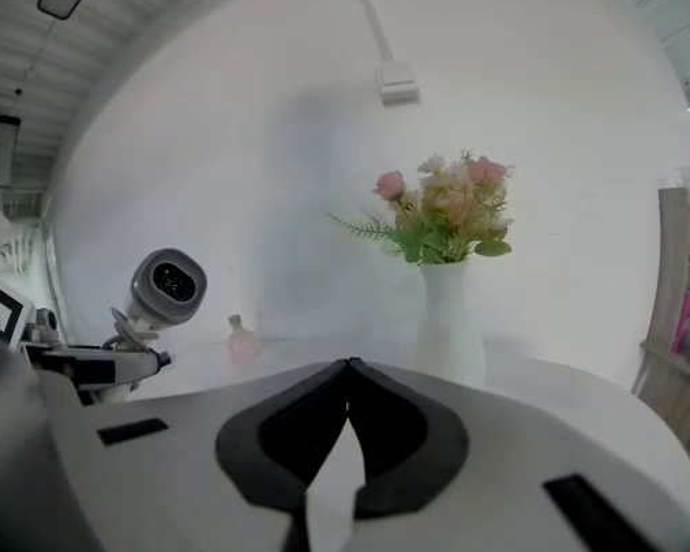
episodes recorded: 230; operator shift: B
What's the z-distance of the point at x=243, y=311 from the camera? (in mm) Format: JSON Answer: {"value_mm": 549}
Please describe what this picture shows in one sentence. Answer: A wide-angle view past a dark gripper shows a white table against a white wall, with a vase of pink and white flowers, a small pink bottle-like object and a grey camera-like device on the left.
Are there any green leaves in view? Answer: Yes, there are.
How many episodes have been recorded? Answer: 230 episodes
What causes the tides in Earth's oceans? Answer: Tides are caused mainly by the Moon's gravity, with a smaller effect from the Sun.
